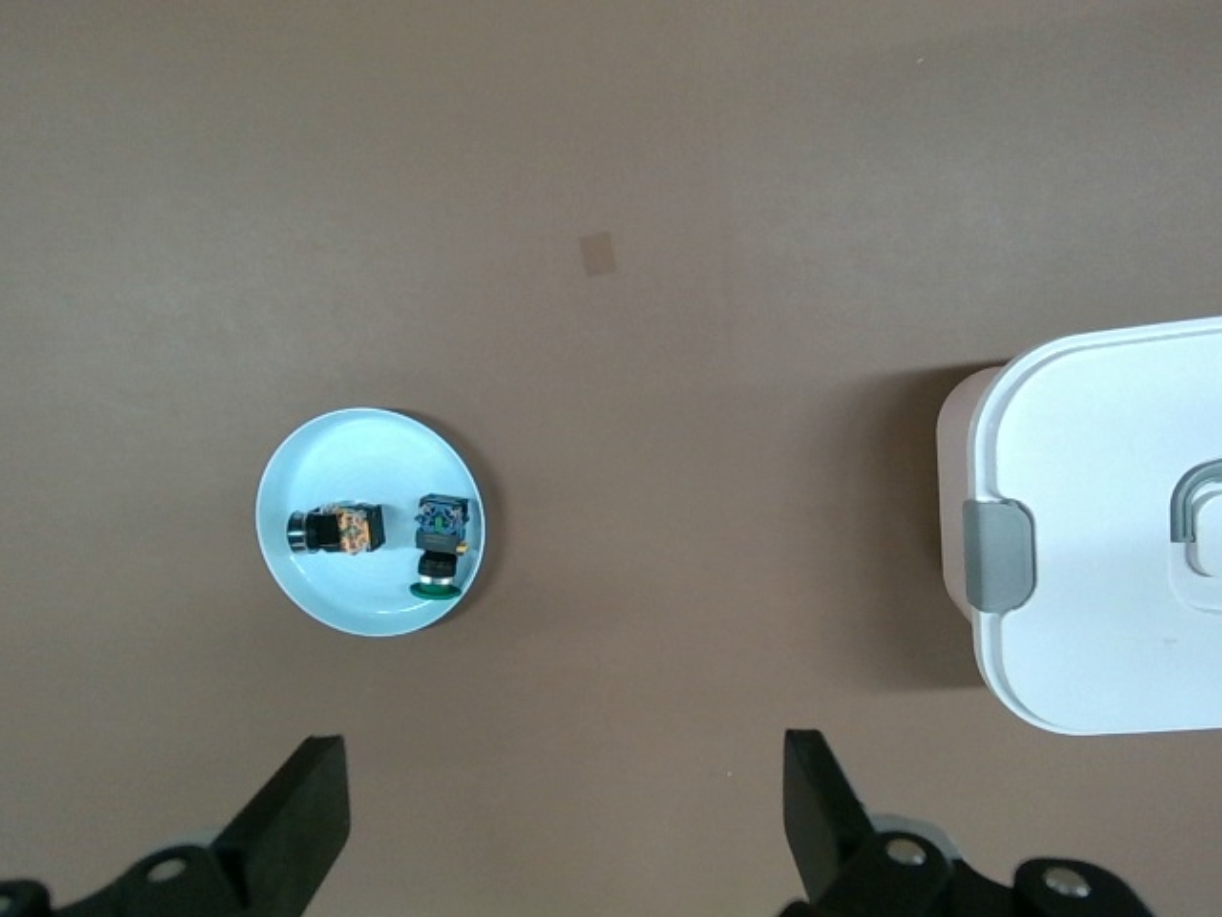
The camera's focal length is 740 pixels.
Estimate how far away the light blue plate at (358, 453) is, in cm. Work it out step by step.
True span ≈ 18.3 cm
Opposite edges: (370, 409), (370, 635)
Span in the image = 635 - 409 = 226 px
Distance from the camera = focal length * true span / span in the image = 740 * 18.3 / 226 = 59.9 cm
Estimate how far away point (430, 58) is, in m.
0.541
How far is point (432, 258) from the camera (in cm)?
56.4
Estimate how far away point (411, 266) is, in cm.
56.6
